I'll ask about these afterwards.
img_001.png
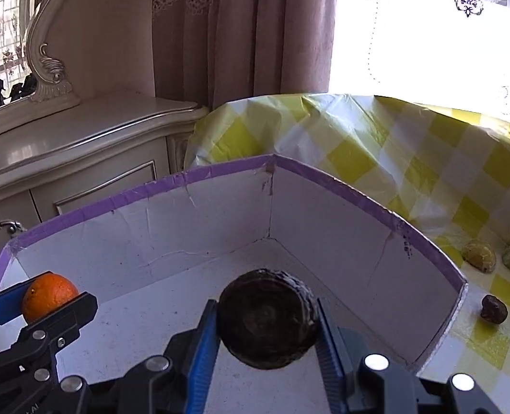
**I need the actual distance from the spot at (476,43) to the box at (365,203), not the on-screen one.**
My estimate is 44 centimetres.

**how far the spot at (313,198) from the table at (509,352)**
They're about 30 centimetres apart.

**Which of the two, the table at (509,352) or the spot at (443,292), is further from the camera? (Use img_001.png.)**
That would be the table at (509,352).

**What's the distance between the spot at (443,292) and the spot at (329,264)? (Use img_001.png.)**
About 14 centimetres apart.

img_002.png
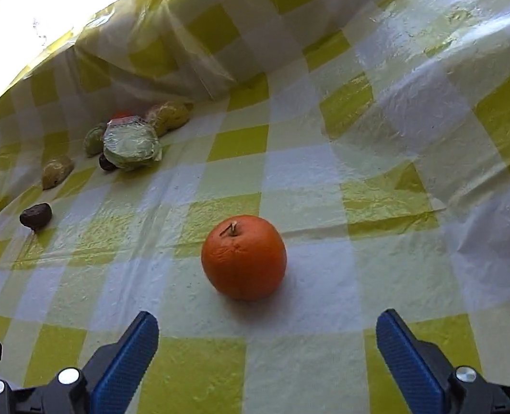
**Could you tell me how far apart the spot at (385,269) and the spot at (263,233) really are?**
Best guess: 7 centimetres.

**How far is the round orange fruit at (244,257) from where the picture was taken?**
It's roughly 13 centimetres from the lens.

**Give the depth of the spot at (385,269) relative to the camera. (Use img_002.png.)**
Estimated at 15 centimetres.

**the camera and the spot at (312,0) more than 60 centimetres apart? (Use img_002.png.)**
no

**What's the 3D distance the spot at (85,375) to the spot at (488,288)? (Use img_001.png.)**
My estimate is 50 centimetres.

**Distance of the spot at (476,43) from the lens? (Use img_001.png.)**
36 centimetres, roughly.

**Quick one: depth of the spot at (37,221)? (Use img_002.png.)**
27 centimetres.

